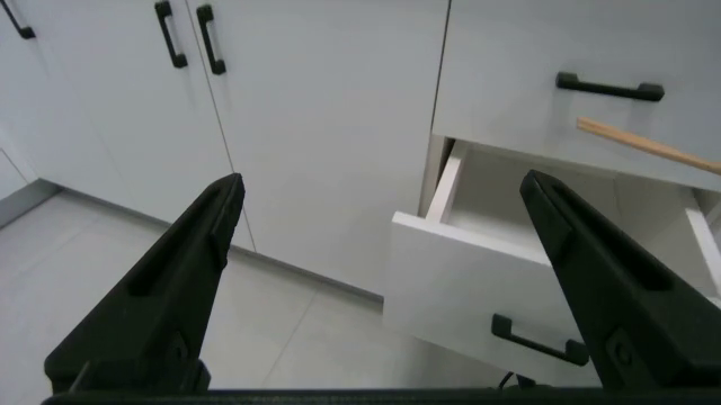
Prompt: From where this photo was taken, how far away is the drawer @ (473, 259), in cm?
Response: 38.1 cm

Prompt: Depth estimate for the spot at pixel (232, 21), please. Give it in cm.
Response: 52.6 cm

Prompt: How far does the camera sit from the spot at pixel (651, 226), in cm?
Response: 54.0 cm

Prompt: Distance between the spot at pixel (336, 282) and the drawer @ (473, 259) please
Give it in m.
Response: 0.580 m

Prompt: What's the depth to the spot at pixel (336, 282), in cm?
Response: 91.7 cm

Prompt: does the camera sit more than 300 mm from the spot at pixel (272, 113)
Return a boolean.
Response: true

